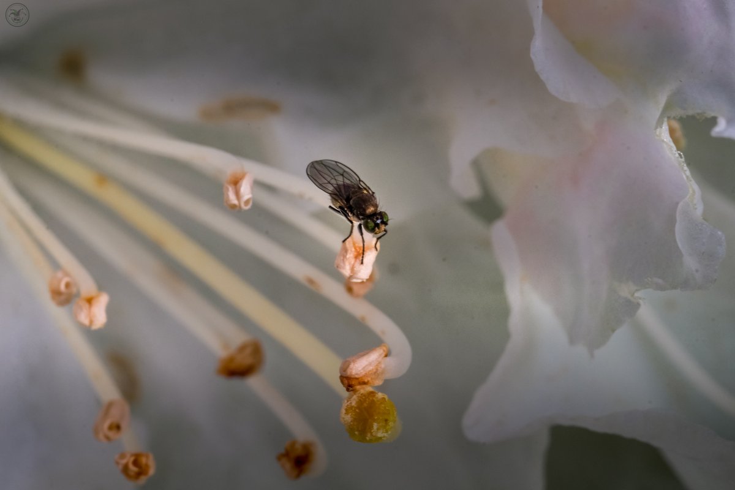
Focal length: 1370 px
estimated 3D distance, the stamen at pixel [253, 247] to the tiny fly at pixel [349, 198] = 0.6cm.
